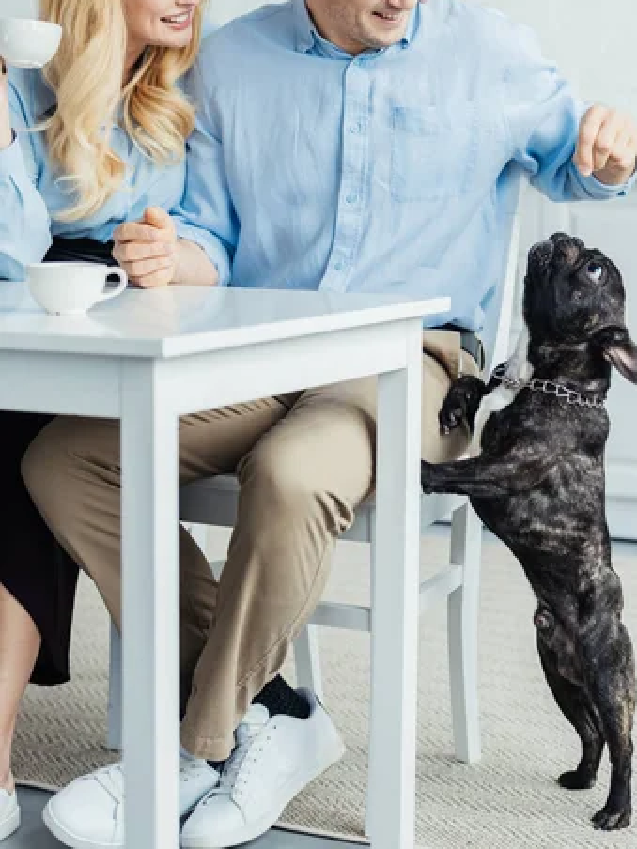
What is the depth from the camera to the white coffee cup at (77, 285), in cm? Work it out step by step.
Edges: (26, 282), (128, 282)
Actual size across the line of sight ≈ 12.6 cm
Size in the image = 128 - 26 = 102 px
Focal length ≈ 2590 px
Distance = focal length × actual size / size in the image = 2590 × 12.6 / 102 = 319.9 cm
